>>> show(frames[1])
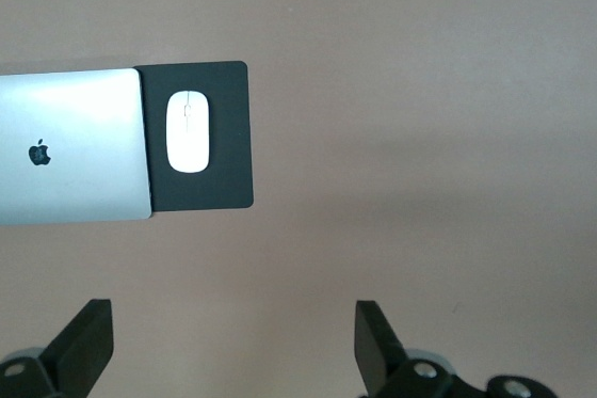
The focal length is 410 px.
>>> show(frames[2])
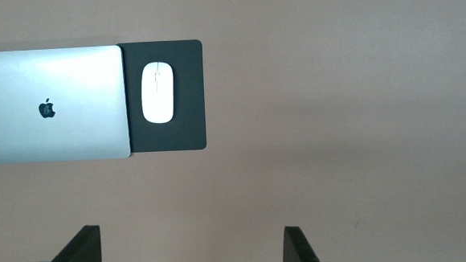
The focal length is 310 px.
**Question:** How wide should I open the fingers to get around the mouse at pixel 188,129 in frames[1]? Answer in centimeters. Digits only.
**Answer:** 5.8

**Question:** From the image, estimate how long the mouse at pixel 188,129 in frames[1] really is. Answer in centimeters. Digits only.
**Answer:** 11.2

